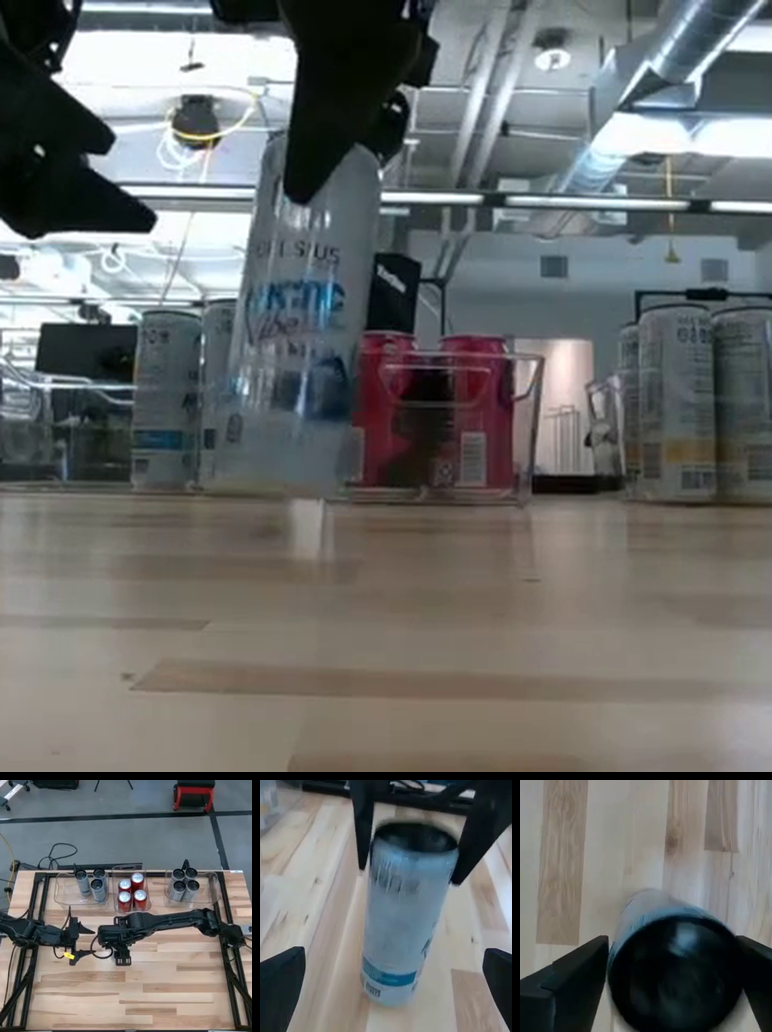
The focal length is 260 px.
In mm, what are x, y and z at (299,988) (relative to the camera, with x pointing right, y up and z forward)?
(-34, -32, 98)

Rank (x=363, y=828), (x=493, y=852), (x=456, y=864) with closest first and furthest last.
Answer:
1. (x=363, y=828)
2. (x=456, y=864)
3. (x=493, y=852)

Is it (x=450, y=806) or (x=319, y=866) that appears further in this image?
(x=450, y=806)

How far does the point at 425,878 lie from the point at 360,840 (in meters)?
0.046

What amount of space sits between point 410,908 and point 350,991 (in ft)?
0.454

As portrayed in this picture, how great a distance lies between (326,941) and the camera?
12.12 inches

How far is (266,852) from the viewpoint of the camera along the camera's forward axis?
1.372 ft

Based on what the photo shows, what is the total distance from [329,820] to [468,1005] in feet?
1.387

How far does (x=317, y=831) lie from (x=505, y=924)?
0.359 m

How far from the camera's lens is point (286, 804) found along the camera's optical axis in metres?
0.520

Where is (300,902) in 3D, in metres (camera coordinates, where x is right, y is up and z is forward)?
(-0.117, 0.005, 0.347)

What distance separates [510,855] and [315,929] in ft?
1.342

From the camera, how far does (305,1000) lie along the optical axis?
250 millimetres

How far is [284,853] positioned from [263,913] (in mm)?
139

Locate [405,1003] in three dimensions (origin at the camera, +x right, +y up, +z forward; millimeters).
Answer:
(19, -99, 263)

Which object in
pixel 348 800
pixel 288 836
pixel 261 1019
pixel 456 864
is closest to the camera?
pixel 261 1019

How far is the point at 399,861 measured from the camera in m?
0.153

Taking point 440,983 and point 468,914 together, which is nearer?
point 440,983

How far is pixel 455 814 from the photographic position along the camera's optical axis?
63.2 cm

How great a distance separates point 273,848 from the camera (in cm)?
42.9

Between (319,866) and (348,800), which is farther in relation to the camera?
(348,800)

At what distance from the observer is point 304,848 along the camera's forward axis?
1.448 feet

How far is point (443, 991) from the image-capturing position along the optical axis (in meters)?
0.282
